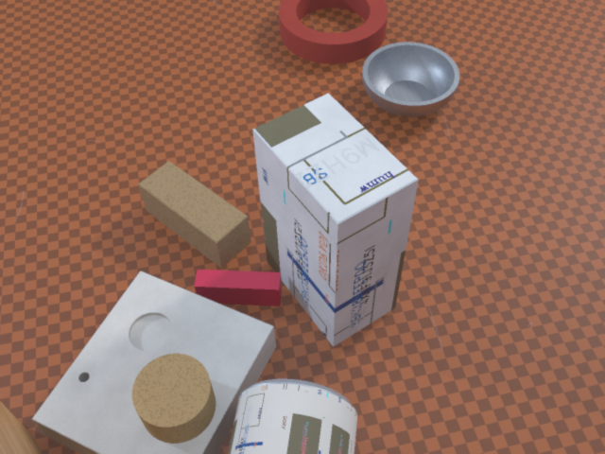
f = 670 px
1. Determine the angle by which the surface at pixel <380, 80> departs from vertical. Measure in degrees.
51 deg
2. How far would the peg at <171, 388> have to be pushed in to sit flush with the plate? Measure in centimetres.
3 cm
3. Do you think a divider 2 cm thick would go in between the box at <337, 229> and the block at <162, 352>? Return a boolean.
True
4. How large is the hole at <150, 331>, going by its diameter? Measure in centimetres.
3 cm
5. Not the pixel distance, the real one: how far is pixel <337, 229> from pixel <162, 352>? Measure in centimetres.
16 cm
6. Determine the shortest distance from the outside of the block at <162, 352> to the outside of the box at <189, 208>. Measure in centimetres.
4 cm
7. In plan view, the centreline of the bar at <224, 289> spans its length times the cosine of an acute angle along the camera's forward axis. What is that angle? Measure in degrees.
85 deg
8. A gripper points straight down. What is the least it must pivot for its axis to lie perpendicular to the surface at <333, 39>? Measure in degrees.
1 deg
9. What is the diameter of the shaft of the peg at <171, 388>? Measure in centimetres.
5 cm
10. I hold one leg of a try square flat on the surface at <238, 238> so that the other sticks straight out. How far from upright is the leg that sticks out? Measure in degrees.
90 deg
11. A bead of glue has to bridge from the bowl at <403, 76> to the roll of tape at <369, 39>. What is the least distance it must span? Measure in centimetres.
3 cm
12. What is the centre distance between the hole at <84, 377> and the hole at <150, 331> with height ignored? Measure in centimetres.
5 cm
